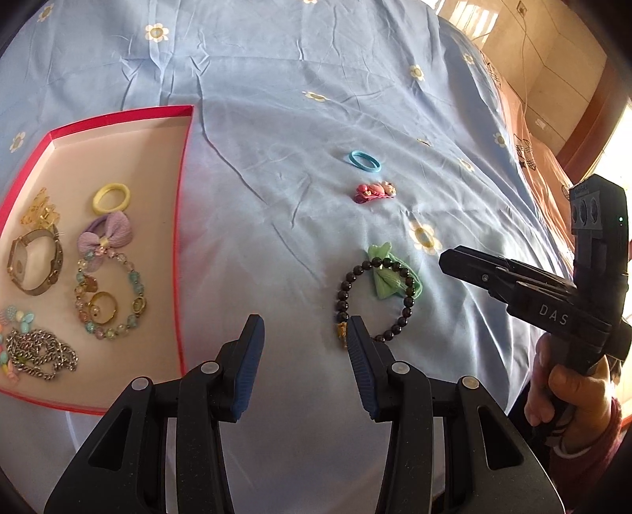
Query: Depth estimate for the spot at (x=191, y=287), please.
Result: around 14.7 cm
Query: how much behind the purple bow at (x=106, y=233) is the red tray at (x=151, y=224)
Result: around 2.9 cm
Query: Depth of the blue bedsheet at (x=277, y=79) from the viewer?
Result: around 35.0 cm
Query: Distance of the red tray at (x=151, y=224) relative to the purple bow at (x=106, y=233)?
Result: around 3.9 cm
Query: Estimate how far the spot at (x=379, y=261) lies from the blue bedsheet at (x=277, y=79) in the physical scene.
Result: around 38.5 cm
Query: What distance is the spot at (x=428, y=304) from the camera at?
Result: around 17.5 cm
